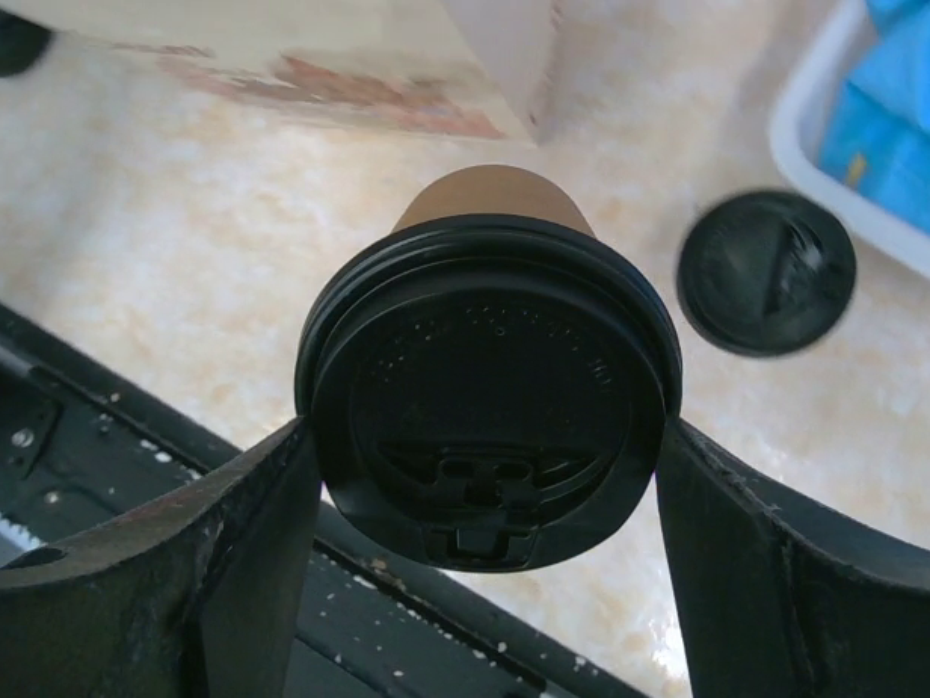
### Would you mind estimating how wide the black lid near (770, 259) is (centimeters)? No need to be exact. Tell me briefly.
Edge to edge, the black lid near (770, 259) spans 9 centimeters.

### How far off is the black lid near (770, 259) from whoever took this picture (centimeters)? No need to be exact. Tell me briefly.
In camera coordinates, the black lid near (770, 259) has a depth of 33 centimeters.

